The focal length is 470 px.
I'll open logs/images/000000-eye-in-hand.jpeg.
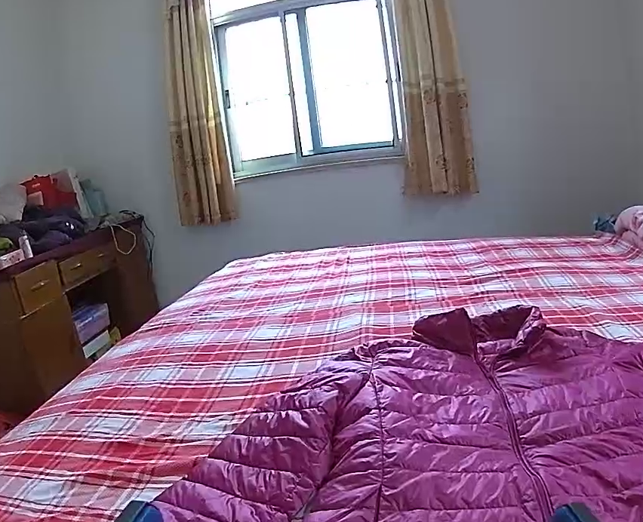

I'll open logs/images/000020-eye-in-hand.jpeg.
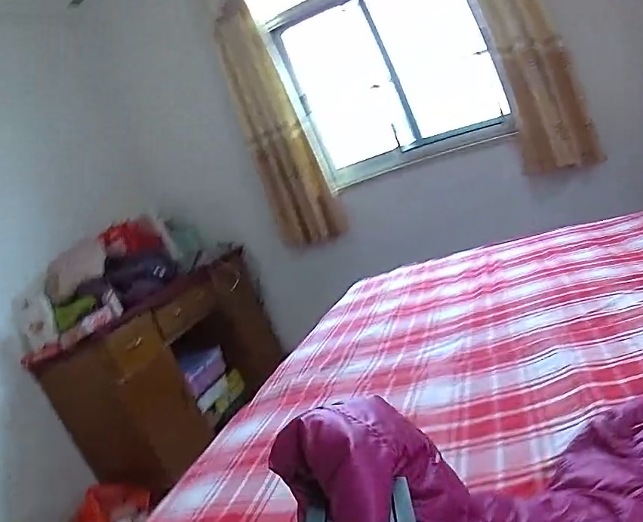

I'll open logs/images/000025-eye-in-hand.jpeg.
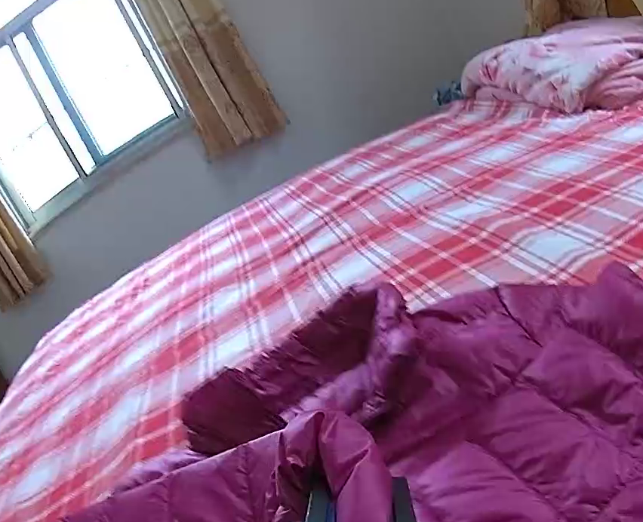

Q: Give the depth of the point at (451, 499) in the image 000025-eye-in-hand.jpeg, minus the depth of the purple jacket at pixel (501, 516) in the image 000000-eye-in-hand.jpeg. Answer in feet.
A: -0.4 ft
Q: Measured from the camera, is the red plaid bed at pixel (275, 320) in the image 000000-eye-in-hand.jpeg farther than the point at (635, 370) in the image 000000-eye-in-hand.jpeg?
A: Yes
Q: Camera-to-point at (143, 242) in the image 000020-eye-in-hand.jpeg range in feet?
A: 7.6 ft
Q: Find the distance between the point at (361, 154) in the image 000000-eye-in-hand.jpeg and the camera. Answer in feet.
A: 8.1 ft
